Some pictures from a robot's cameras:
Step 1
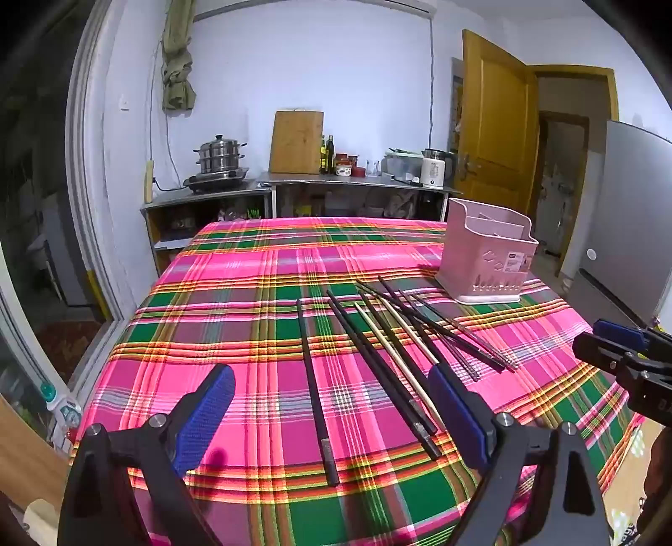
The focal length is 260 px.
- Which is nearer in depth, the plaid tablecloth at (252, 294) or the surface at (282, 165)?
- I'd say the plaid tablecloth at (252, 294).
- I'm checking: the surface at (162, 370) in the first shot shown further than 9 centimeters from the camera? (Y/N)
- Y.
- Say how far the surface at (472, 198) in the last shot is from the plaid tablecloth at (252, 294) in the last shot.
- Around 169.8 centimeters.
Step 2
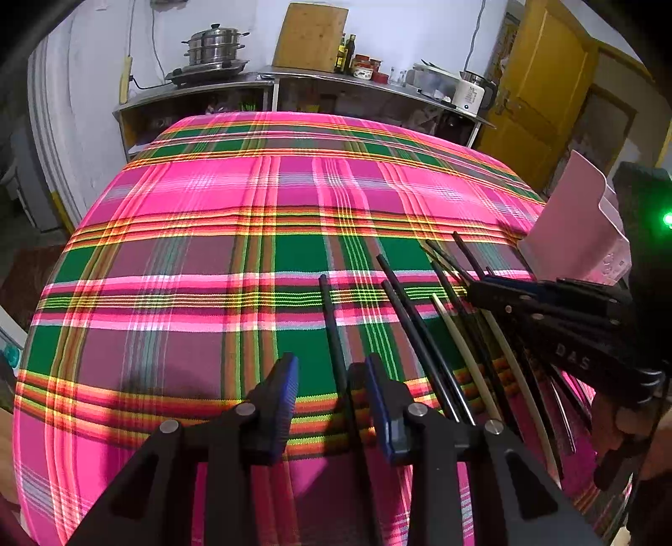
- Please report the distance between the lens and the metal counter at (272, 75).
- Close to 73.5 centimeters.
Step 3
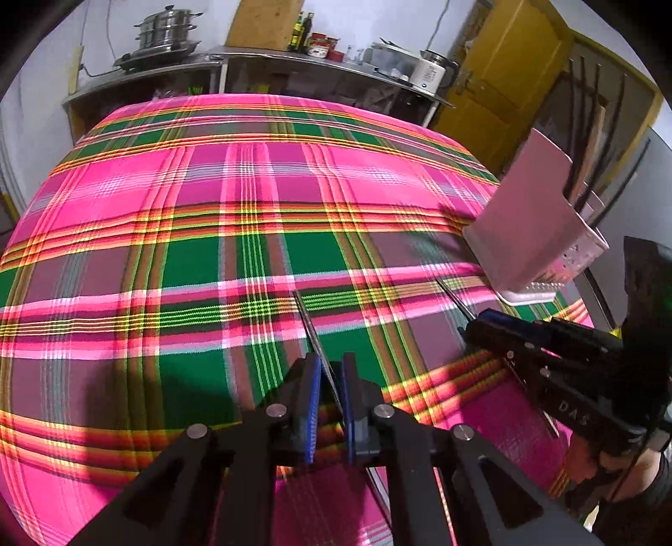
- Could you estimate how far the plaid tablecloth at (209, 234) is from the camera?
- 15.2 centimeters.
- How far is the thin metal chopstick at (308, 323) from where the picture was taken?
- Somewhere near 13.9 centimeters.
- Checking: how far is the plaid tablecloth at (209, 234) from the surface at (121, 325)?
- The distance is about 8.0 centimeters.
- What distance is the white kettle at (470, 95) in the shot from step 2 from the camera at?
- It's 83.3 centimeters away.
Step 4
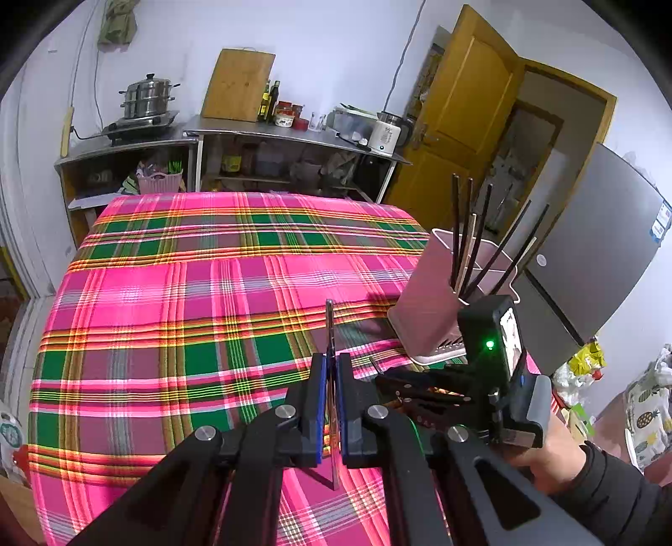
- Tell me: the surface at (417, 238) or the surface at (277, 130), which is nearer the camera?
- The surface at (417, 238), it seems.
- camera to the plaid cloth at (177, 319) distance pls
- Approximately 25.0 centimeters.
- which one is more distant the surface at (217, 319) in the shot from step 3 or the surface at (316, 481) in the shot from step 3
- The farther one is the surface at (217, 319) in the shot from step 3.
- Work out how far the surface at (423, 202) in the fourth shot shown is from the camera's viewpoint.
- Close to 169.0 centimeters.
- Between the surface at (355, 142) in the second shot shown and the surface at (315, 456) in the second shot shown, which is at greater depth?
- The surface at (355, 142) in the second shot shown is further.
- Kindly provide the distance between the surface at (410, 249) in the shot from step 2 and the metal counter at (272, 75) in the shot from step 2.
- approx 104.1 centimeters
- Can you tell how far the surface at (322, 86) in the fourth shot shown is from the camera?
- Looks like 118.5 centimeters.
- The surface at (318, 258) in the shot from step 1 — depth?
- About 45.9 centimeters.
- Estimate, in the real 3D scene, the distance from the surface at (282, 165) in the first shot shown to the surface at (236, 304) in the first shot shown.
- I get 146.7 centimeters.
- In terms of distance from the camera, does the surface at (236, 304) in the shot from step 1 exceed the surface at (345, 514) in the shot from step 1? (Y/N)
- Y.
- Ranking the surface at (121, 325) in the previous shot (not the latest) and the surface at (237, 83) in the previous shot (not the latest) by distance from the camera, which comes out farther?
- The surface at (237, 83) in the previous shot (not the latest) lies farther out.
